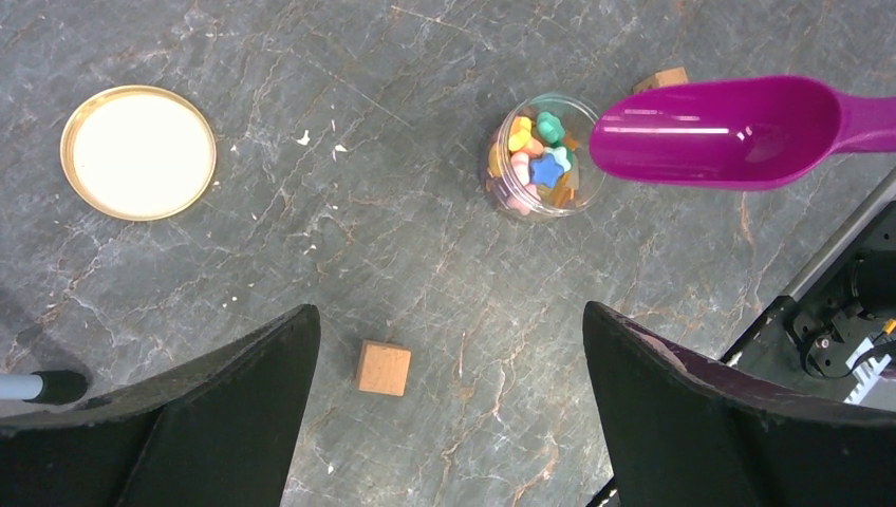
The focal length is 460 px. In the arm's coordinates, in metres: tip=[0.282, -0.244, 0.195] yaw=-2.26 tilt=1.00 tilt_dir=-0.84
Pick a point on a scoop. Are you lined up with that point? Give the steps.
Scoop: pixel (739, 134)
Where the gripper would land if lowered vertically: (392, 306)
Offset right in the image ~ 0.182 m
Offset up in the image ~ 0.095 m
Image right, in the arm's axes = (cos(yaw), sin(yaw)) = (cos(-2.26), sin(-2.26)) = (-0.636, -0.772)
Image up, in the arm's axes = (-sin(yaw), cos(yaw)) = (0.772, -0.636)
Move = offset right * image right + offset up * image up = 0.182 * (-0.636, -0.772) + 0.095 * (0.772, -0.636) = (-0.042, -0.201) m
New position = tip + move = (0.282, -0.244) + (-0.042, -0.201) = (0.240, -0.445) m
Length of the move = sqrt((-0.042)**2 + (-0.201)**2) = 0.205 m
Lined up (within 0.02 m)? 0.205 >= 0.02, so no
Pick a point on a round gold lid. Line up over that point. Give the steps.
Round gold lid: pixel (138, 137)
Where the gripper would land if lowered vertically: (392, 306)
Offset right in the image ~ -0.164 m
Offset up in the image ~ 0.109 m
Image right, in the arm's axes = (cos(yaw), sin(yaw)) = (cos(-2.26), sin(-2.26)) = (-0.636, -0.772)
Image up, in the arm's axes = (-sin(yaw), cos(yaw)) = (0.772, -0.636)
Move = offset right * image right + offset up * image up = -0.164 * (-0.636, -0.772) + 0.109 * (0.772, -0.636) = (0.188, 0.057) m
New position = tip + move = (0.282, -0.244) + (0.188, 0.057) = (0.470, -0.187) m
Length of the move = sqrt(0.188**2 + 0.057**2) = 0.196 m
Already lined up (within 0.02 m)? 0.196 >= 0.02, so no
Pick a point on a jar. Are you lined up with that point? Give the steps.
Jar: pixel (536, 198)
Where the gripper would land if lowered vertically: (392, 306)
Offset right in the image ~ 0.095 m
Offset up in the image ~ 0.075 m
Image right, in the arm's axes = (cos(yaw), sin(yaw)) = (cos(-2.26), sin(-2.26)) = (-0.636, -0.772)
Image up, in the arm's axes = (-sin(yaw), cos(yaw)) = (0.772, -0.636)
Move = offset right * image right + offset up * image up = 0.095 * (-0.636, -0.772) + 0.075 * (0.772, -0.636) = (-0.003, -0.121) m
New position = tip + move = (0.282, -0.244) + (-0.003, -0.121) = (0.279, -0.365) m
Length of the move = sqrt((-0.003)**2 + (-0.121)**2) = 0.121 m
Lined up (within 0.02 m)? 0.121 >= 0.02, so no
